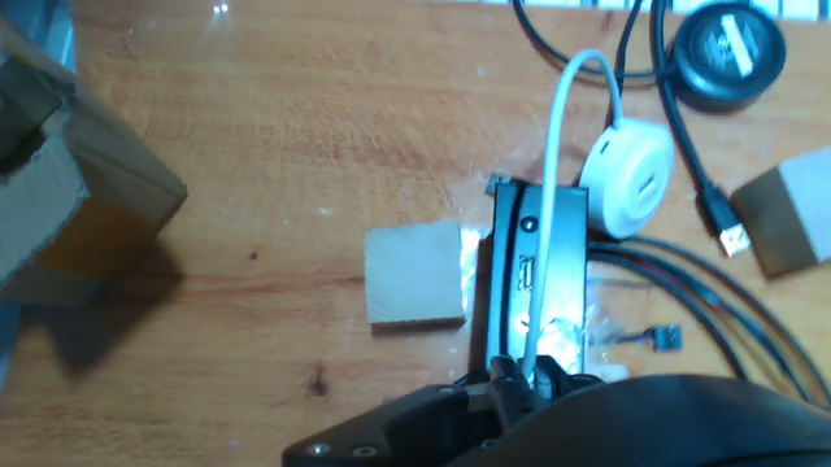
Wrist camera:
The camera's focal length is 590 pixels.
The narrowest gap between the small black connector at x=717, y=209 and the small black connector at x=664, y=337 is 4.9 centimeters.
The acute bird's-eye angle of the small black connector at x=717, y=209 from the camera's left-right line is 70°.
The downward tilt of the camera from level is 74°.
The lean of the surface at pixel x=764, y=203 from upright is 5°.
